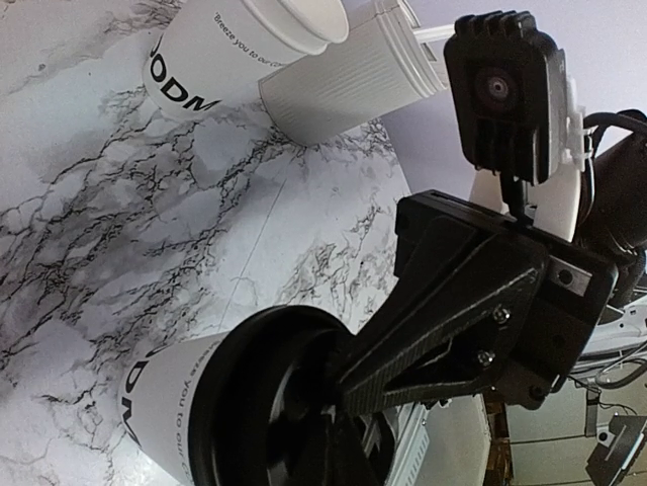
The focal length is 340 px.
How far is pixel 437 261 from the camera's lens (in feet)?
0.369

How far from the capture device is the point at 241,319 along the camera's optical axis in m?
0.230

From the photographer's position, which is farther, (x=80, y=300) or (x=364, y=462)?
(x=80, y=300)

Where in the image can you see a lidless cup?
[217, 51]

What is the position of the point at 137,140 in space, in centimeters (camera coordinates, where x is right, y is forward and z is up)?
(-12.3, 18.8, 7.0)

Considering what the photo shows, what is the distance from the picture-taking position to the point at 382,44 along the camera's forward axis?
9.31 inches

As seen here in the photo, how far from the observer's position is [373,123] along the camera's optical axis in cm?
52.8

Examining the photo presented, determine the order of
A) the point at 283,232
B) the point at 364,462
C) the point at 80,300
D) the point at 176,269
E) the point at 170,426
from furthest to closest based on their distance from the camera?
the point at 283,232 > the point at 176,269 > the point at 80,300 > the point at 170,426 > the point at 364,462

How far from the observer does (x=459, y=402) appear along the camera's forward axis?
0.598m

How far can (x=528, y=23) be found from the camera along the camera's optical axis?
7.0 centimetres

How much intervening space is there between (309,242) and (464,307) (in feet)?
0.749

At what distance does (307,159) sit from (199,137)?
0.135 metres

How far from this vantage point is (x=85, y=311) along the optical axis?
143 mm

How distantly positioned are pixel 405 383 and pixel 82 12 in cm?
29.1

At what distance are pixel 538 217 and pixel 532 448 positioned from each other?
12.311ft

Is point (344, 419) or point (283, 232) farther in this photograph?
point (283, 232)

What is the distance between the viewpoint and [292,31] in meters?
0.149

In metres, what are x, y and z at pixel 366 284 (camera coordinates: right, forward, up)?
(0.042, 0.386, -0.039)
